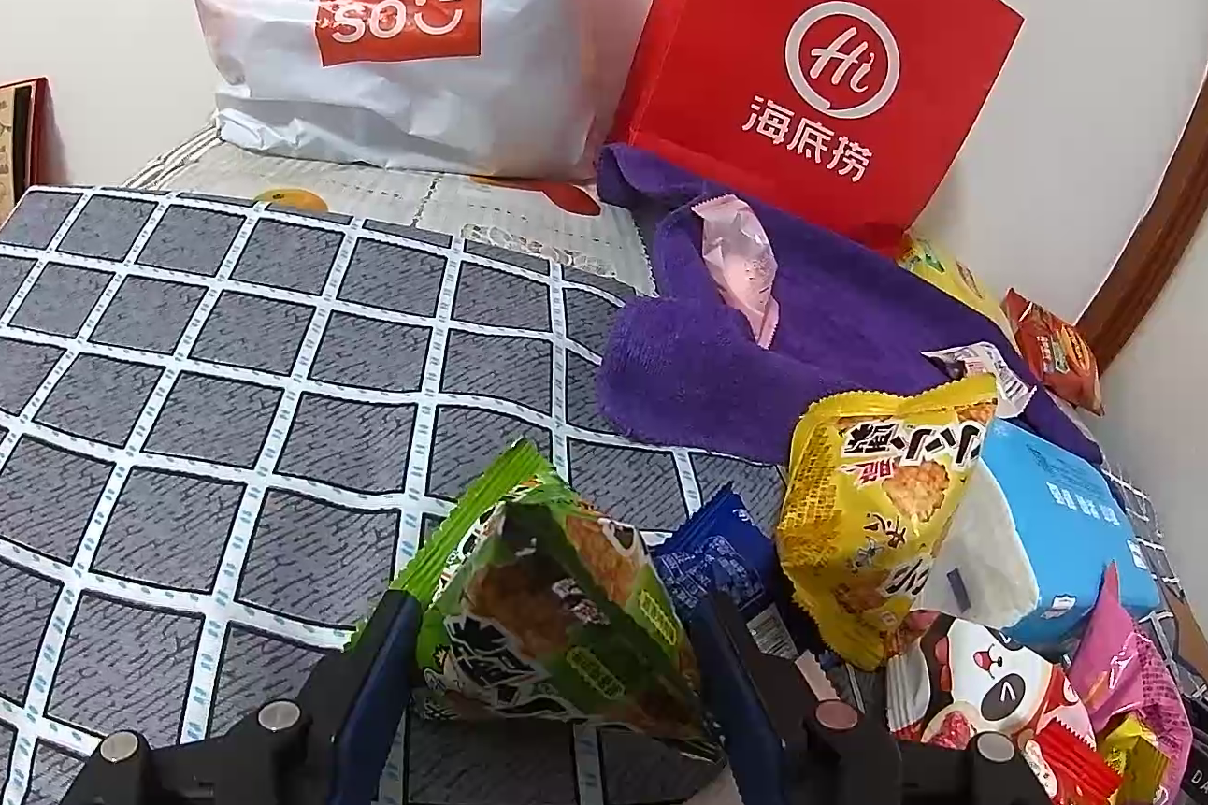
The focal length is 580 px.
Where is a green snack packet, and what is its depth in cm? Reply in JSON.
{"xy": [553, 615], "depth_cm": 9.4}
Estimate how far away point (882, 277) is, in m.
0.36
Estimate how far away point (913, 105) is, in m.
0.28
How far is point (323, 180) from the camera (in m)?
0.27
